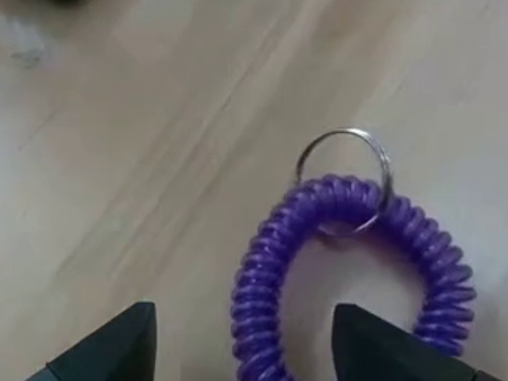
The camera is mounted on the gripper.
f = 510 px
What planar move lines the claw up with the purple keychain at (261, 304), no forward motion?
right: 0.0 cm, then up: 0.8 cm
